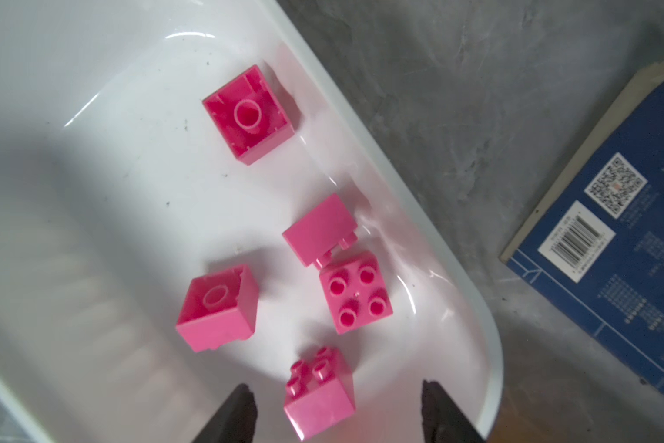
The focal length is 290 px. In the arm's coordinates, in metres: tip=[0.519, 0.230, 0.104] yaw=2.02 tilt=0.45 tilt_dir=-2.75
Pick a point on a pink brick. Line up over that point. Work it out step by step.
Pink brick: pixel (319, 397)
Spot straight below the gripper: (331, 323)
Error right in the picture ≈ -0.007 m
Error up in the picture ≈ -0.028 m
Picture right, in the arm's axes = (cos(yaw), sin(yaw)) = (cos(2.02), sin(2.02)) = (-0.434, 0.901)
Picture up, in the arm's axes = (-sin(yaw), cos(yaw)) = (-0.901, -0.434)
Move = error right * picture right + error up * picture up = -0.007 * (-0.434, 0.901) + (-0.028) * (-0.901, -0.434) = (0.028, 0.006) m
Goal = tip + move = (0.519, 0.230) + (0.028, 0.006) = (0.547, 0.236) m
Distance to move = sqrt(0.028^2 + 0.006^2) = 0.029 m
Lined up before moving (within 0.02 m)? 0.029 >= 0.02, so no
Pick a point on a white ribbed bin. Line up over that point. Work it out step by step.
White ribbed bin: pixel (78, 204)
Spot straight below the gripper: (331, 323)
Error right in the picture ≈ -0.140 m
Error up in the picture ≈ 0.064 m
Picture right, in the arm's axes = (cos(yaw), sin(yaw)) = (cos(2.02), sin(2.02)) = (-0.434, 0.901)
Picture up, in the arm's axes = (-sin(yaw), cos(yaw)) = (-0.901, -0.434)
Move = error right * picture right + error up * picture up = -0.140 * (-0.434, 0.901) + 0.064 * (-0.901, -0.434) = (0.003, -0.154) m
Goal = tip + move = (0.519, 0.230) + (0.003, -0.154) = (0.522, 0.076) m
Distance to move = sqrt(0.003^2 + (-0.154)^2) = 0.154 m
Lined up before moving (within 0.02 m)? 0.154 >= 0.02, so no
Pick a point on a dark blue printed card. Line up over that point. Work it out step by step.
Dark blue printed card: pixel (644, 259)
Spot straight below the gripper: (331, 323)
Error right in the picture ≈ 0.181 m
Error up in the picture ≈ 0.037 m
Picture right, in the arm's axes = (cos(yaw), sin(yaw)) = (cos(2.02), sin(2.02)) = (-0.434, 0.901)
Picture up, in the arm's axes = (-sin(yaw), cos(yaw)) = (-0.901, -0.434)
Move = error right * picture right + error up * picture up = 0.181 * (-0.434, 0.901) + 0.037 * (-0.901, -0.434) = (-0.112, 0.147) m
Goal = tip + move = (0.519, 0.230) + (-0.112, 0.147) = (0.407, 0.377) m
Distance to move = sqrt((-0.112)^2 + 0.147^2) = 0.185 m
Lined up before moving (within 0.02 m)? 0.185 >= 0.02, so no
